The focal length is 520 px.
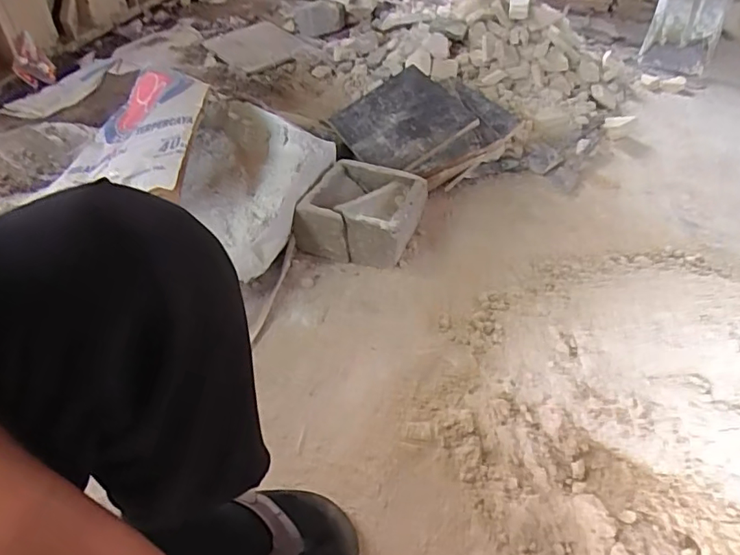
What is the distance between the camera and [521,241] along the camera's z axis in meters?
1.03

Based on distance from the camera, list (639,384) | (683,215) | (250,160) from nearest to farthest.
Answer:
(639,384) < (250,160) < (683,215)

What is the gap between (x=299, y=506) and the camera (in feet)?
2.06

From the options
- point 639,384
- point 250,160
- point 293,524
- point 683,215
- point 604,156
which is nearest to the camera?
point 293,524

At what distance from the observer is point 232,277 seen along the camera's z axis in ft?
1.11

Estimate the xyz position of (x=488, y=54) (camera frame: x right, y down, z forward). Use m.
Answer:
(0.313, -0.586, 1.352)

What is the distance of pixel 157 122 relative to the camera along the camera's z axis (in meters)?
0.89

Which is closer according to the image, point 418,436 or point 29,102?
point 418,436

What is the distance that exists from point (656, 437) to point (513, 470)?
7.38 inches

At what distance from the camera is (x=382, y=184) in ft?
3.28

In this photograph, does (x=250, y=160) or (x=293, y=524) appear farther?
(x=250, y=160)

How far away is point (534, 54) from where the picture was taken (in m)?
1.51

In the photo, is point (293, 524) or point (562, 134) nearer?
point (293, 524)

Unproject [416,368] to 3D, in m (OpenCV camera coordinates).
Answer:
(0.073, 0.141, 0.802)

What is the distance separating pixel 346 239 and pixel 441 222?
0.716ft

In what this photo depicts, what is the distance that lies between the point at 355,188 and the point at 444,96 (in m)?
0.30

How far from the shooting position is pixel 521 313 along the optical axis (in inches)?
33.72

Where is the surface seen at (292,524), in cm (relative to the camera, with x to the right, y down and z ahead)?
(-8.8, 28.3, 60.2)

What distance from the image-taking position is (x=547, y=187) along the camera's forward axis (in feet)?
3.83

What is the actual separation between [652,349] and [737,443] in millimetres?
143

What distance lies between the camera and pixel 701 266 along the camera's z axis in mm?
1002

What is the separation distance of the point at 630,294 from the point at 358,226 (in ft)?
1.55

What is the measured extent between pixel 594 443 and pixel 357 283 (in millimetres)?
450
